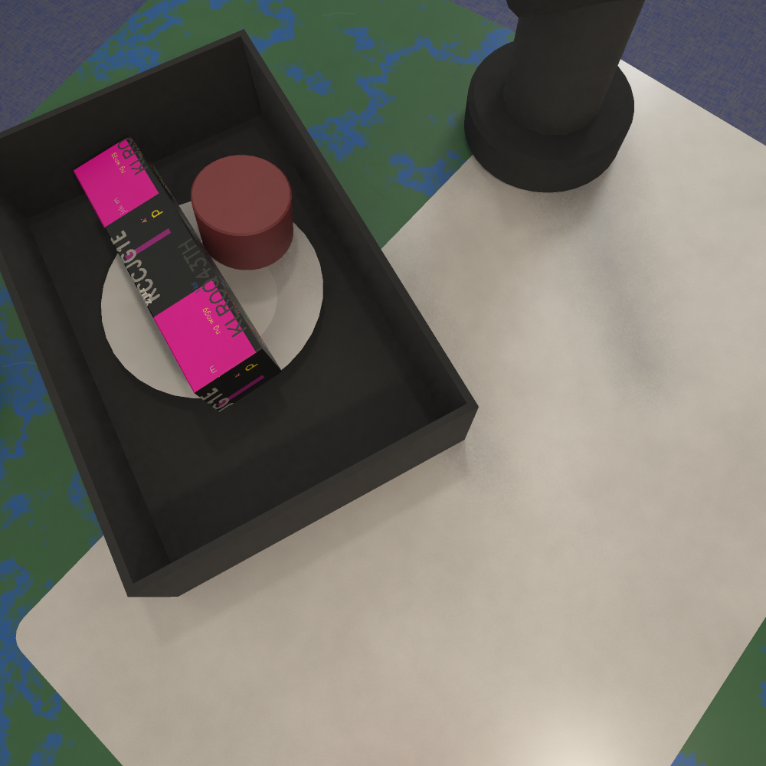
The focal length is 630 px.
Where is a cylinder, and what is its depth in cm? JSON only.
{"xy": [243, 211], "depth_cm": 38.6}
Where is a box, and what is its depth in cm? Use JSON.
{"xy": [176, 277], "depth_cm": 37.6}
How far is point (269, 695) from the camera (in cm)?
36.3
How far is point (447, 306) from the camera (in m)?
0.44
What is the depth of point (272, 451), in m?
0.41
